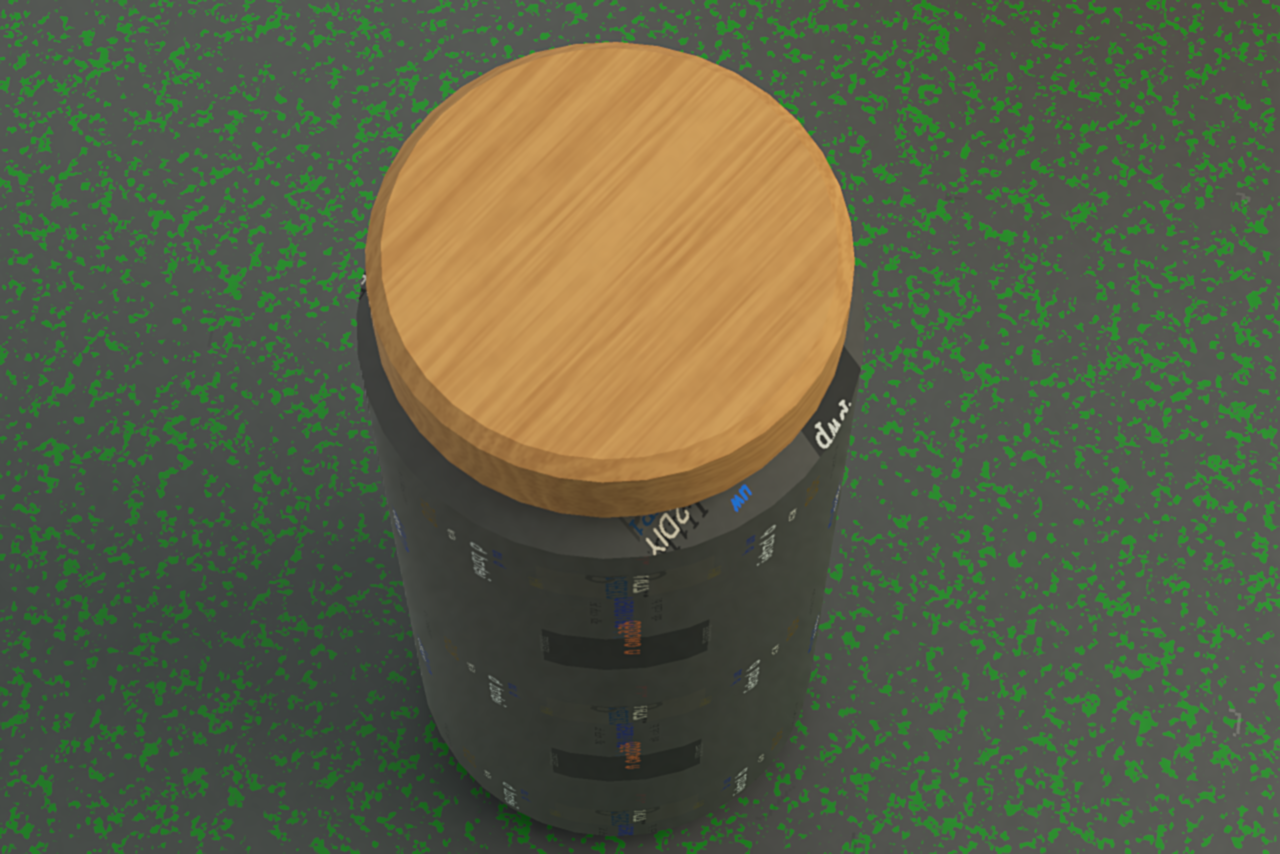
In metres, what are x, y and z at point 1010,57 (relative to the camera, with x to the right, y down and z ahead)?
(0.065, -0.064, 0.541)

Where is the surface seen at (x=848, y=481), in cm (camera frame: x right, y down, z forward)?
(3.4, 0.9, 50.9)

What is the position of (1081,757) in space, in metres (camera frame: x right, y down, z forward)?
(0.070, 0.052, 0.491)

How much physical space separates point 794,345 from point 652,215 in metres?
0.023

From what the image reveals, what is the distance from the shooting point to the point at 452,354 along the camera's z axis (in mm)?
356

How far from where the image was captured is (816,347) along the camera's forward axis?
0.357 m

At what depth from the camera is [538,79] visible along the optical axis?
37.0 centimetres

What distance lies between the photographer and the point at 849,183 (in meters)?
0.531

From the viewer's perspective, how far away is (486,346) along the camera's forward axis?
1.169 feet

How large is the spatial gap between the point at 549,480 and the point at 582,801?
12.1 centimetres

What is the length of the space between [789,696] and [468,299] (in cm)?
12.3

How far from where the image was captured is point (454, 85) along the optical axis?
53.8 cm

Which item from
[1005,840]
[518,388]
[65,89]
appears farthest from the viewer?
[65,89]

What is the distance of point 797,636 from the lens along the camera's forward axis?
1.428 feet

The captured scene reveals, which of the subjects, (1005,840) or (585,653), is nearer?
(585,653)

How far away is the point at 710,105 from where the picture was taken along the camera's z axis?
369 millimetres

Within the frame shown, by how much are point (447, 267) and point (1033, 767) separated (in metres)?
0.171

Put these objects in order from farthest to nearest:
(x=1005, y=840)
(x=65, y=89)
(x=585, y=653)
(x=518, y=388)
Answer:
1. (x=65, y=89)
2. (x=1005, y=840)
3. (x=585, y=653)
4. (x=518, y=388)

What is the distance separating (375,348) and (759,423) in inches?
2.03

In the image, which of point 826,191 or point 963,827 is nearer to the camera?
point 826,191

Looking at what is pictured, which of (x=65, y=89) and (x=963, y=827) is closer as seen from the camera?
(x=963, y=827)

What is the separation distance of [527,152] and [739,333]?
0.034 meters

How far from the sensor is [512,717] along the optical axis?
0.436 meters
